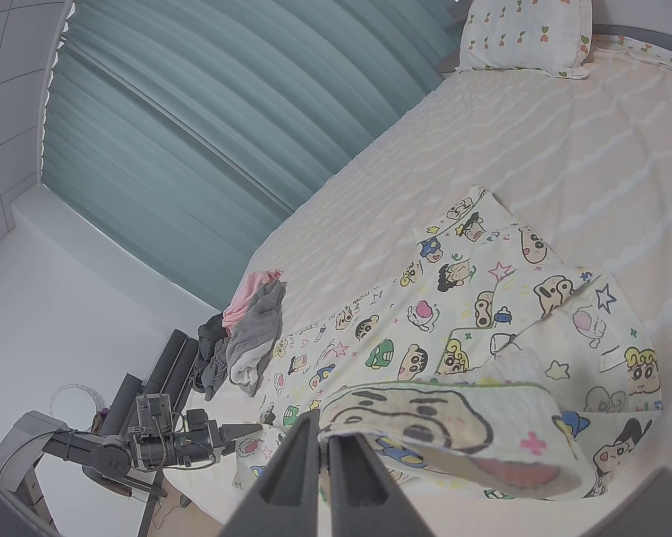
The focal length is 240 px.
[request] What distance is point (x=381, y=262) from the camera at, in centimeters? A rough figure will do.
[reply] 48 centimeters from the camera.
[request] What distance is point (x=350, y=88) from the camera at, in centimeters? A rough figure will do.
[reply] Estimated at 122 centimeters.
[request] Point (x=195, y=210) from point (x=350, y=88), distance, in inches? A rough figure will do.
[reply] Around 57 inches, point to point.
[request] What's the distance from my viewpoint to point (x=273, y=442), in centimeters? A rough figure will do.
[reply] Roughly 33 centimeters from the viewpoint.
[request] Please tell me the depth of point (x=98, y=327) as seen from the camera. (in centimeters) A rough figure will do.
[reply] It's 170 centimeters away.
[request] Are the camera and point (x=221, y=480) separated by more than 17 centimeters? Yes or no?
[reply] yes
